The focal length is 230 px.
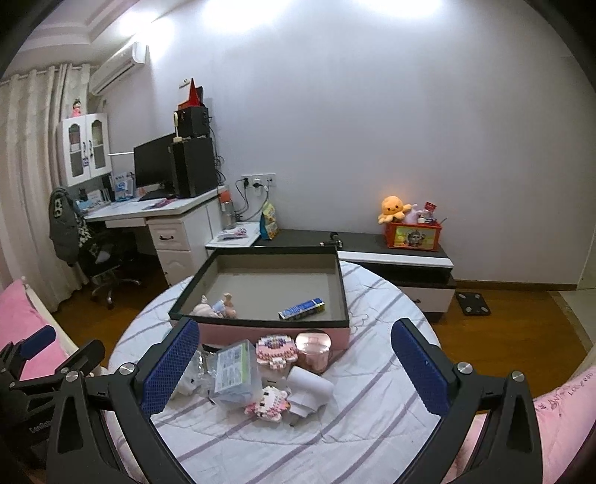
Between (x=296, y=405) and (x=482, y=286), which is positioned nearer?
(x=296, y=405)

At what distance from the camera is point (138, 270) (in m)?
1.94

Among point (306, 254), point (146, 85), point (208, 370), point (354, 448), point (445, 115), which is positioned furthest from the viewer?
point (146, 85)

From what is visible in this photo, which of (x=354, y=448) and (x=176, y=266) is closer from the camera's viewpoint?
(x=354, y=448)

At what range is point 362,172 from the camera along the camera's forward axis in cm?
129.5

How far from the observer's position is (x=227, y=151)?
142.1cm

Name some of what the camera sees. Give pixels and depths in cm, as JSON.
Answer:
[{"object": "white roll", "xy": [311, 387], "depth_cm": 22.1}, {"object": "blue carton", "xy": [301, 310], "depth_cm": 37.0}, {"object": "small doll", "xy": [217, 308], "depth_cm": 36.7}, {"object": "pink cup", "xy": [313, 349], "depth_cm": 26.6}, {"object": "pink brick-built toy", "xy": [275, 352], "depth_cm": 26.6}, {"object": "striped tablecloth", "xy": [372, 428], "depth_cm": 19.4}]

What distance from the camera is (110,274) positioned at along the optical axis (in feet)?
5.06

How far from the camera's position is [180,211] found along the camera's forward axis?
110.9cm

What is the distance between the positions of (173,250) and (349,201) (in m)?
1.12

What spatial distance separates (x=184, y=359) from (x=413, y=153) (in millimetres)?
1481

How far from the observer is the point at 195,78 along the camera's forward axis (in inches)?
46.94

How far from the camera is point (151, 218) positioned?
1162mm

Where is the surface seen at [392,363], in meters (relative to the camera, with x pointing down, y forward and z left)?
(0.152, 0.276, -0.138)

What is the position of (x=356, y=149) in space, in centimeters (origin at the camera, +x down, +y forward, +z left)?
(-63.4, 124.3, -38.1)

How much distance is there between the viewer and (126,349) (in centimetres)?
30.0

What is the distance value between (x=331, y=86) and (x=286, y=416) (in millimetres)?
1496

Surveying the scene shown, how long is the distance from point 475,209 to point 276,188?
4.560ft
